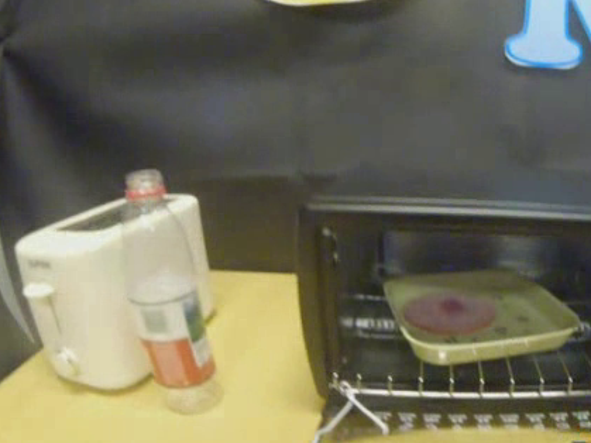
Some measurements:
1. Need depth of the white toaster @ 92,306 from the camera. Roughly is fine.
It's roughly 40 cm from the lens.
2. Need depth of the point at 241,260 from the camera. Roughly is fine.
It's roughly 75 cm from the lens.
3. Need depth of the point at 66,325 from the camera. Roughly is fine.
It's roughly 41 cm from the lens.
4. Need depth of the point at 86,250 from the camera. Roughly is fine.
It's roughly 39 cm from the lens.
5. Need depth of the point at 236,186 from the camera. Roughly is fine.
It's roughly 71 cm from the lens.
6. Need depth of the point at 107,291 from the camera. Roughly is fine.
It's roughly 41 cm from the lens.
